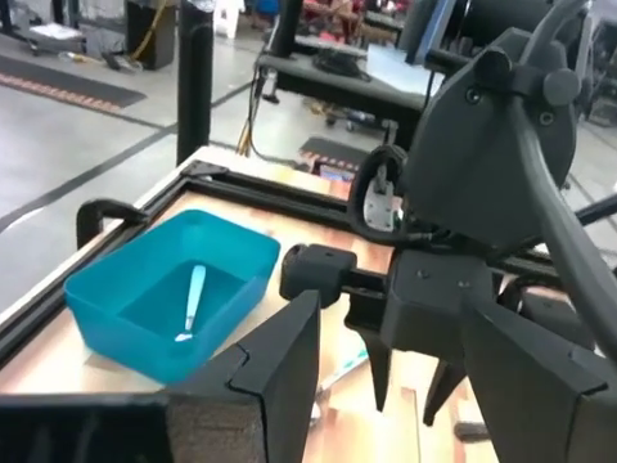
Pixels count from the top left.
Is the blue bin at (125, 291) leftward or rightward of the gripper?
Hmm, left.

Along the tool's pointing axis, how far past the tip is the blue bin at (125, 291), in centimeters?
About 30.8 cm.

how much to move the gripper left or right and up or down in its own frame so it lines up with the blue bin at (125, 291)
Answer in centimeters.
Move the gripper 26.1 cm left and 15.7 cm down.

